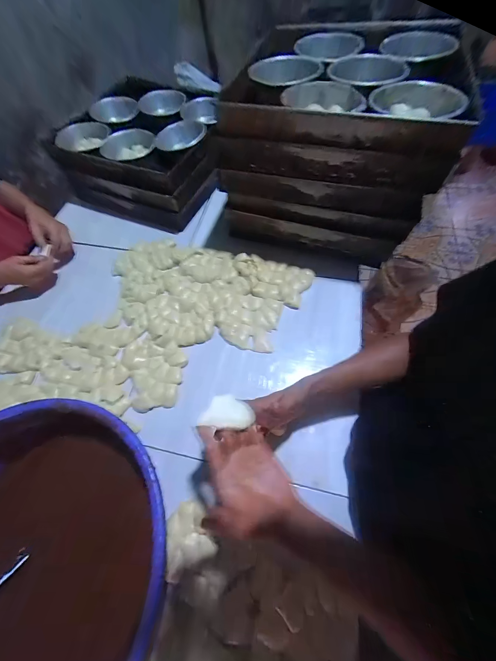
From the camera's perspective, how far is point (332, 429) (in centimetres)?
49.1

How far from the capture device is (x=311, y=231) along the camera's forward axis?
2.001ft

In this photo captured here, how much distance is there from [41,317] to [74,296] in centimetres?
10.6

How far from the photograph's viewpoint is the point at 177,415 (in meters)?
0.531

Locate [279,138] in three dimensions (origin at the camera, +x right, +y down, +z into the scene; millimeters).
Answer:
(60, -362, 462)

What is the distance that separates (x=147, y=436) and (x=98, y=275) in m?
0.484

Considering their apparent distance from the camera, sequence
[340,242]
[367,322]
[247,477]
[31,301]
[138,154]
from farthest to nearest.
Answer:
[367,322], [138,154], [31,301], [340,242], [247,477]

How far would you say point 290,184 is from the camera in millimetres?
526

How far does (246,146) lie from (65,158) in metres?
0.612

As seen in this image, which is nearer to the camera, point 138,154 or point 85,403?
point 85,403

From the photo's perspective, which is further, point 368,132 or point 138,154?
point 138,154

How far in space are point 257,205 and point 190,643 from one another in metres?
0.812

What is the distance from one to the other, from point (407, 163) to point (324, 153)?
14.7cm

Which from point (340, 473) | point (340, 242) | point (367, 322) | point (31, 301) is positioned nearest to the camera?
point (340, 473)

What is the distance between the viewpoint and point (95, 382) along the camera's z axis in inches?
22.20

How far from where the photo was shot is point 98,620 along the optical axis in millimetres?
362

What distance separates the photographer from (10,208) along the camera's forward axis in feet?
2.415

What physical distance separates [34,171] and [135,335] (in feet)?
3.763

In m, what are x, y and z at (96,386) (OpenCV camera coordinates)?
(-0.345, 0.128, 0.559)

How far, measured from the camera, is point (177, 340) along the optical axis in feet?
1.945

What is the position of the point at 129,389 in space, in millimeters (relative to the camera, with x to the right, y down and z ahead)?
(-266, 133, 553)

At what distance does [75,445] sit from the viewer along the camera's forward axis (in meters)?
0.487
